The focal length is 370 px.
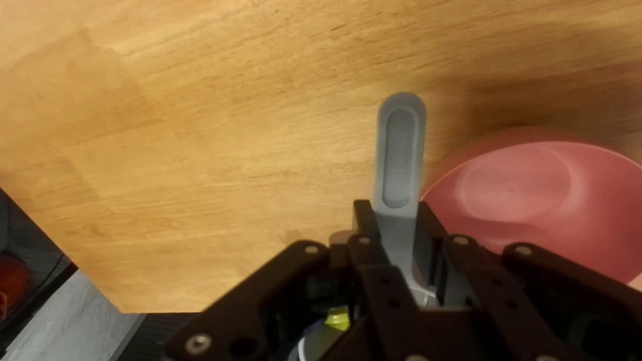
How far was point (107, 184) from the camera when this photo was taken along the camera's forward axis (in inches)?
17.16

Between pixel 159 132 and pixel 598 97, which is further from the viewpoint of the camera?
pixel 159 132

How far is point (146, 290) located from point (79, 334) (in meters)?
1.359

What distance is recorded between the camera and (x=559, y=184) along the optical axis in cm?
30.9

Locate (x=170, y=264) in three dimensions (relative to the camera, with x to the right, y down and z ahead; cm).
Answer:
(-20.9, 11.4, 50.8)

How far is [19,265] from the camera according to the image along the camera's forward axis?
2130mm

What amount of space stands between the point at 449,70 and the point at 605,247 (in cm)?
18.5

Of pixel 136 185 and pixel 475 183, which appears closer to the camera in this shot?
pixel 475 183

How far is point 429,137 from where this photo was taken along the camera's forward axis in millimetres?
311

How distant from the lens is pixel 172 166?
1.300ft

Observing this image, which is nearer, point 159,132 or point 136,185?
point 159,132

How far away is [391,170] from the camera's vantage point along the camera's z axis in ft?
0.485

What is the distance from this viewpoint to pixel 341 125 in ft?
1.059

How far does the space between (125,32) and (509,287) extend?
0.344m

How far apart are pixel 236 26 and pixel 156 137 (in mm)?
153

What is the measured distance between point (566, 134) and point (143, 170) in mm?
396

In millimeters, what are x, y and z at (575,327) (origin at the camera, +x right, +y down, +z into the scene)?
(72, 42, 106)

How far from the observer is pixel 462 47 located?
0.264 meters

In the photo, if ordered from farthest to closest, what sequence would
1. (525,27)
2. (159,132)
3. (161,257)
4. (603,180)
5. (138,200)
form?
(161,257) > (138,200) > (159,132) > (603,180) > (525,27)

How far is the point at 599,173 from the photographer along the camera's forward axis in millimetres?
277

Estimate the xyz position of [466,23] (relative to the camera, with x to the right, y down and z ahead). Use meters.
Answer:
(0.100, -0.110, 0.255)

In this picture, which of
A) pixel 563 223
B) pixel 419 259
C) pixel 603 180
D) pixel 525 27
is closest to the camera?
pixel 419 259

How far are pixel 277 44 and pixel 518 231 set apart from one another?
0.272 metres
